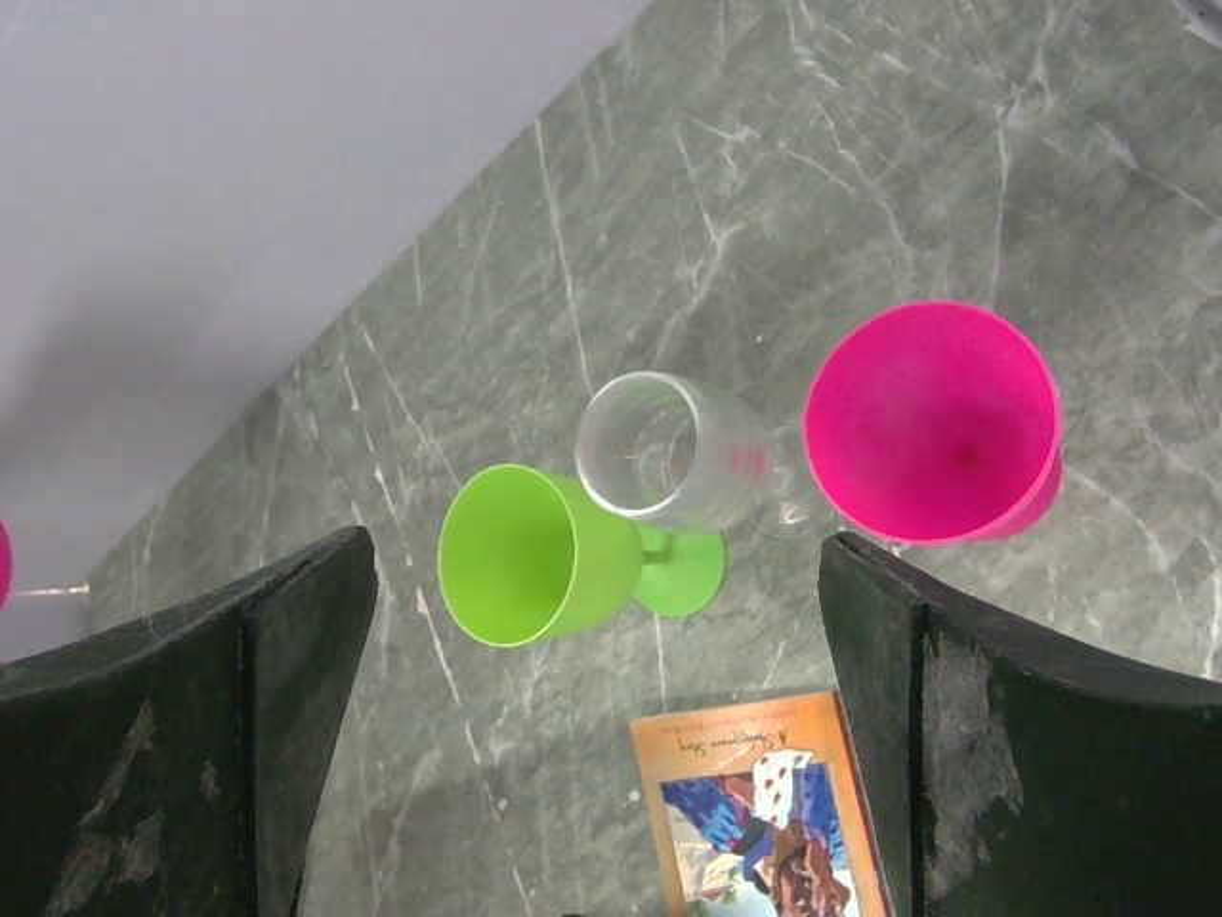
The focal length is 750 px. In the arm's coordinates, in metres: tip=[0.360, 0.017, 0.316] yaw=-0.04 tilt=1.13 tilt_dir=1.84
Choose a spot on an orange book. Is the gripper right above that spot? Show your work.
Orange book: at (760, 835)
Where the gripper would land: (928, 560)
Offset right in the picture ≈ -0.097 m
Offset up in the picture ≈ -0.154 m
Picture right, in the arm's axes = (cos(yaw), sin(yaw)) = (cos(-0.04), sin(-0.04)) = (0.999, -0.040)
Picture up, in the arm's axes = (-sin(yaw), cos(yaw)) = (0.040, 0.999)
Move = offset right × picture right + offset up × picture up = -0.097 × (0.999, -0.040) + (-0.154) × (0.040, 0.999) = (-0.103, -0.150) m
Target = tip + move = (0.360, 0.017) + (-0.103, -0.150) = (0.257, -0.133) m
Distance to move = √((-0.103)² + (-0.150)²) = 0.182 m
Lined up (within 0.02 m)? 0.182 ≥ 0.02, so no
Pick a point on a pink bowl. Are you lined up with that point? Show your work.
Pink bowl: at (936, 405)
Where the gripper would land: (928, 560)
Offset right in the picture ≈ 0.026 m
Offset up in the picture ≈ 0.063 m
Picture right, in the arm's axes = (cos(yaw), sin(yaw)) = (cos(-0.04), sin(-0.04)) = (0.999, -0.040)
Picture up, in the arm's axes = (-sin(yaw), cos(yaw)) = (0.040, 0.999)
Move = offset right × picture right + offset up × picture up = 0.026 × (0.999, -0.040) + 0.063 × (0.040, 0.999) = (0.028, 0.062) m
Target = tip + move = (0.360, 0.017) + (0.028, 0.062) = (0.388, 0.079) m
Distance to move = √(0.028² + 0.062²) = 0.068 m
Lined up (within 0.02 m)? 0.068 ≥ 0.02, so no
